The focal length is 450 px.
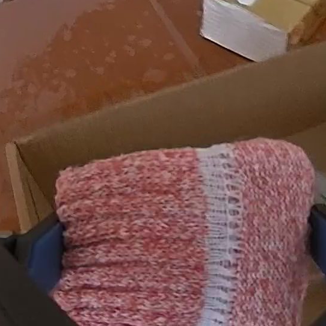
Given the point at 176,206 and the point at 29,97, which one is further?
the point at 29,97

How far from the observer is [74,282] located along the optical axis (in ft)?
0.401

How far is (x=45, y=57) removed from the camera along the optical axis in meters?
0.447

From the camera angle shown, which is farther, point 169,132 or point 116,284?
point 169,132

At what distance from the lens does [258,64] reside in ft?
0.901

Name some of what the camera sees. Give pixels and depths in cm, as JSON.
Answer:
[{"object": "folded pink knit cloth", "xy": [183, 230], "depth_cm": 12.2}]

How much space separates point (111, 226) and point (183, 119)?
6.93 inches

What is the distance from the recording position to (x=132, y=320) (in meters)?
0.117

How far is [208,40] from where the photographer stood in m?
0.446

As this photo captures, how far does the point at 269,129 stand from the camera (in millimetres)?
345

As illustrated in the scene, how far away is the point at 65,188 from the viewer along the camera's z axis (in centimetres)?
13.1

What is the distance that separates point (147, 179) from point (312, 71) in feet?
0.709

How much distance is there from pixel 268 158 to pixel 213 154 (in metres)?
0.016

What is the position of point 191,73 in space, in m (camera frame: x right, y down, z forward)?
(0.027, -0.086, 0.425)

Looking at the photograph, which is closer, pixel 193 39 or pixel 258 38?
pixel 258 38

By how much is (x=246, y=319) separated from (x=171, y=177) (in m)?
0.045

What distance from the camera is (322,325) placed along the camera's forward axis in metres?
0.066

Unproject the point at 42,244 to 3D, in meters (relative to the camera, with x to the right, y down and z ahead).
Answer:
(-0.032, 0.022, 0.115)
